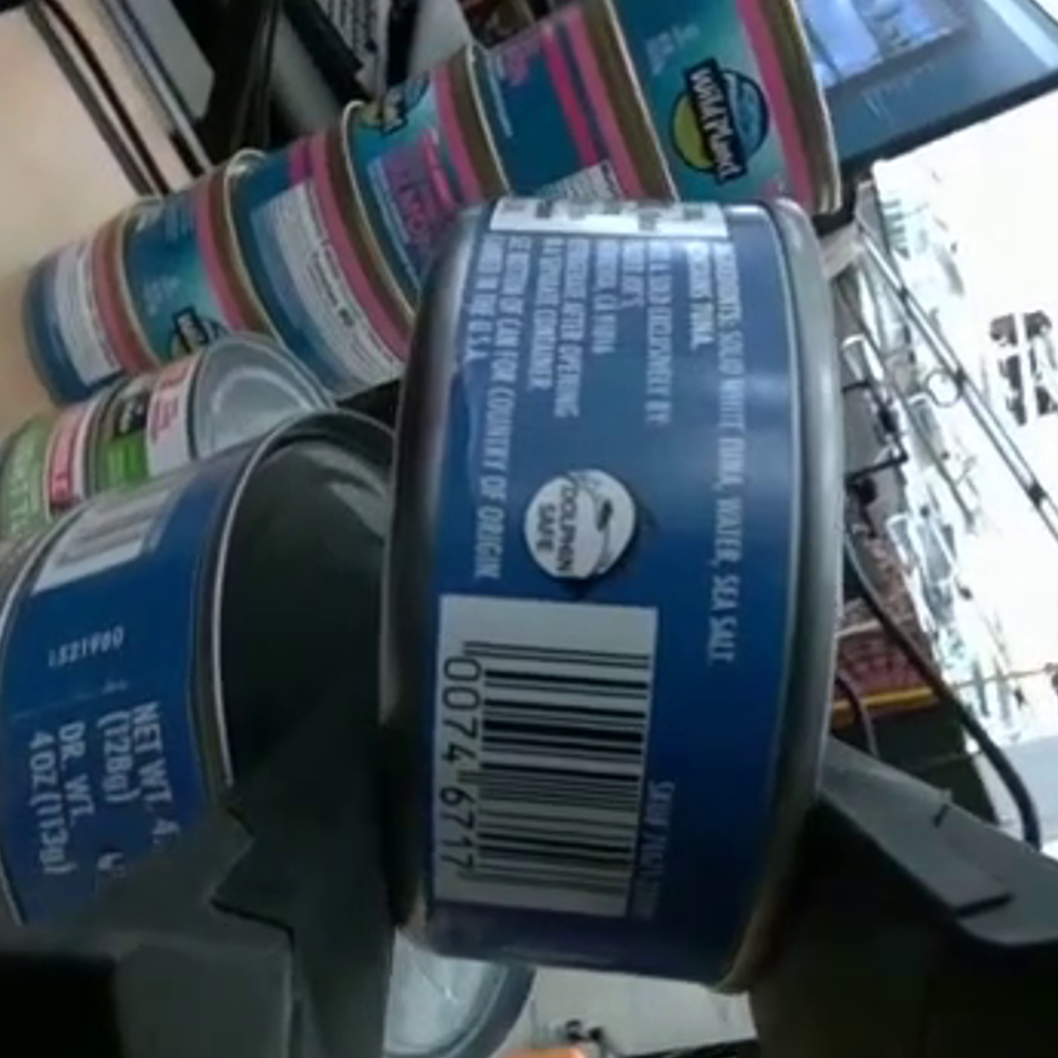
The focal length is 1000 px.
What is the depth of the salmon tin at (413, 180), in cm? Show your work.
Physical size: about 4.0 cm
Edges: (358, 191), (497, 165)
Size in the image = sqrt((497 - 358)^2 + (191 - 165)^2) = 141 px
Distance from the camera = focal length * physical size / size in the image = 1000 * 4.0 / 141 = 28.4 cm
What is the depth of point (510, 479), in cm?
7.8
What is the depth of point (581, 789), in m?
0.08
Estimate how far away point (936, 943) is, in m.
0.06
